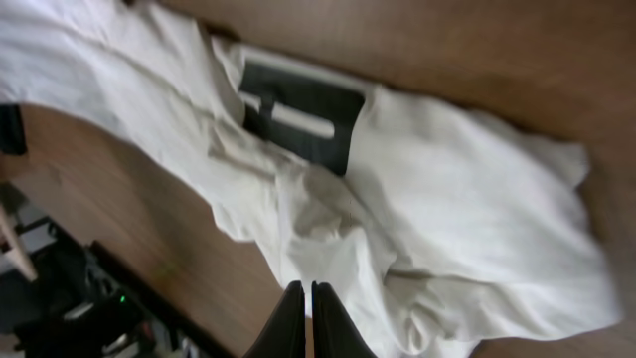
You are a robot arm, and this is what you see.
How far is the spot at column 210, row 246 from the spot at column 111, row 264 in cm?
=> 31.0 centimetres
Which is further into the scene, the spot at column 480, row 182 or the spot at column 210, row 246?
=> the spot at column 210, row 246
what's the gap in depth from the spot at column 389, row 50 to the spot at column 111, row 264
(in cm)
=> 37.4 centimetres
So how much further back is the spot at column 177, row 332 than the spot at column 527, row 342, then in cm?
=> 27.3 centimetres
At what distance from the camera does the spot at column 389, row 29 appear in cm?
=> 16.3 centimetres
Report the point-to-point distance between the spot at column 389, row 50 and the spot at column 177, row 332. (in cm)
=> 47.5 centimetres
